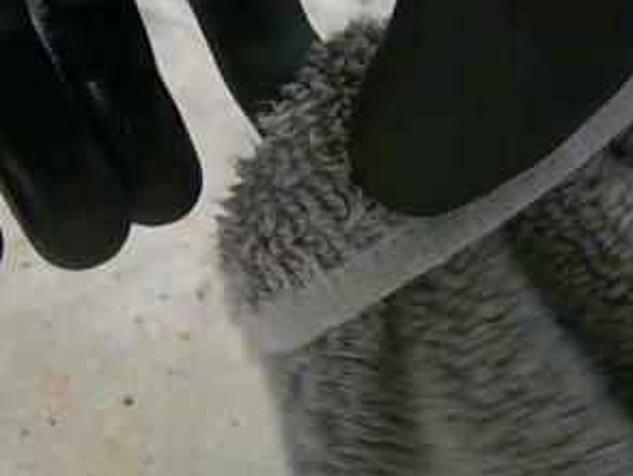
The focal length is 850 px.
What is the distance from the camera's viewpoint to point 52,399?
589mm

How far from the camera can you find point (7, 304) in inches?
24.62

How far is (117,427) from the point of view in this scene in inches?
22.77

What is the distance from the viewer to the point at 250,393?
23.11 inches

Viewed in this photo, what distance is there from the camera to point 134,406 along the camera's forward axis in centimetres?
58.5

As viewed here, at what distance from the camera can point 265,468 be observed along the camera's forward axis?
563mm

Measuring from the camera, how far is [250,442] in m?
0.570

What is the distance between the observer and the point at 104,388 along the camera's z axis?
0.592 m
